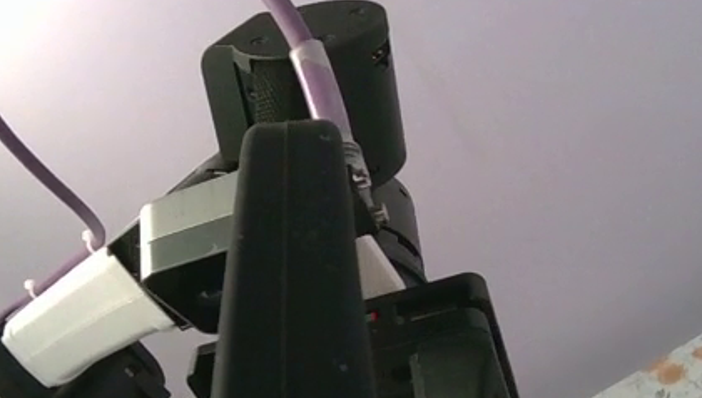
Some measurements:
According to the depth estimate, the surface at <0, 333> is 18 inches from the camera.
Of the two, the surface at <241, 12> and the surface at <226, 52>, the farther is the surface at <241, 12>.
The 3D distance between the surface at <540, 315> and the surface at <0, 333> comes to 23 inches.
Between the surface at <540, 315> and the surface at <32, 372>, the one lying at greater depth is the surface at <540, 315>.
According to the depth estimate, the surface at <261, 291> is 3 inches from the camera.
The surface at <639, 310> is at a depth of 32 inches.
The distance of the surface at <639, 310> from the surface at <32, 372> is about 26 inches.
